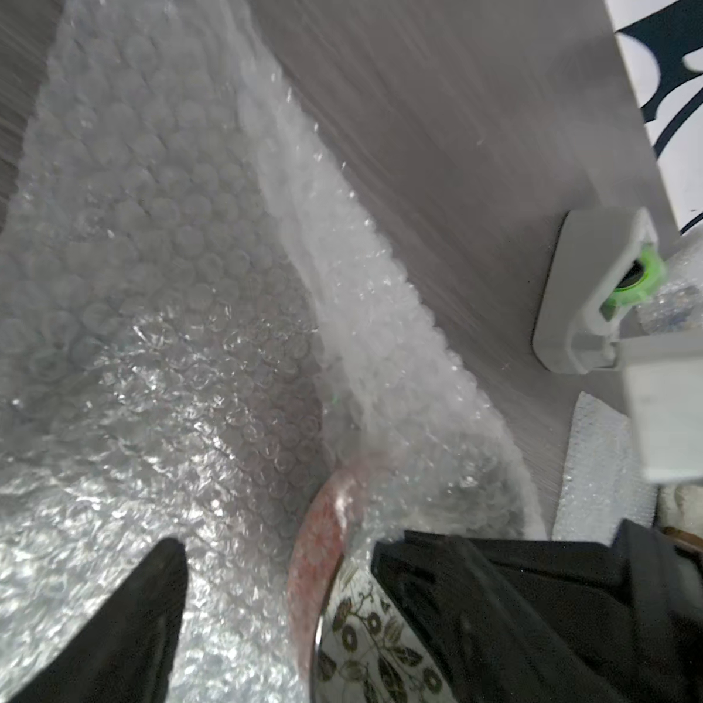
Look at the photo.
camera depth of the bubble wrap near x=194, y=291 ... 13.9 centimeters
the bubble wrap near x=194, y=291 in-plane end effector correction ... 3.8 centimeters left, then 4.0 centimeters up
